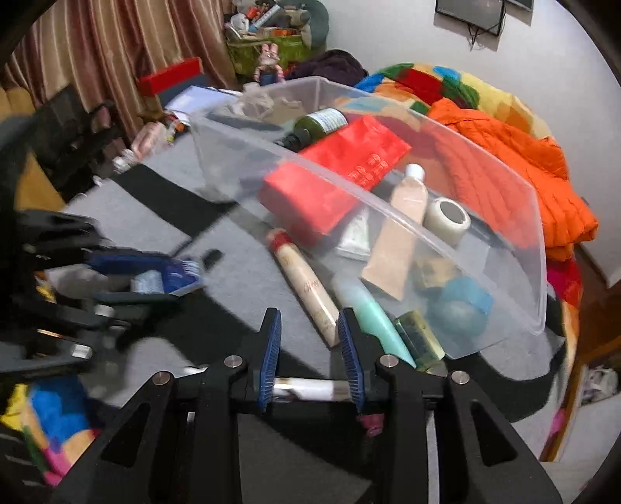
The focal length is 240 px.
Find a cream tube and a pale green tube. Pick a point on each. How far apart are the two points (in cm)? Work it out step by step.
Cream tube: at (324, 312), depth ≈ 13.2 cm
Pale green tube: at (352, 294), depth ≈ 13.2 cm
Offset across the image ≈ 1.8 cm
Depth offset = 13.2 − 13.2 = 0.0 cm
Straight-line distance = √(offset across the image² + depth offset²) = √(1.8² + 0.0²) = 1.8 cm
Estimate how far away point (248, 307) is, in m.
0.143
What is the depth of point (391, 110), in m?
0.192
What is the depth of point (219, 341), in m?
0.129
